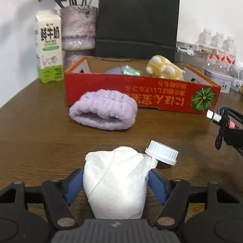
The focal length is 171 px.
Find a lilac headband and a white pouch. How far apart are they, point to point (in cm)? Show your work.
Lilac headband: at (104, 111), depth: about 24.0 cm
White pouch: at (115, 179), depth: about 13.3 cm
Gap across the image: about 6.9 cm
Depth gap = 24.0 - 13.3 = 10.7 cm
Total distance = sqrt(gap across the image^2 + depth gap^2) = sqrt(6.9^2 + 10.7^2) = 12.7 cm
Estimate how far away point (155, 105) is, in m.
0.336
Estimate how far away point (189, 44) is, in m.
0.470
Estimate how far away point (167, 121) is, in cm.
30.6
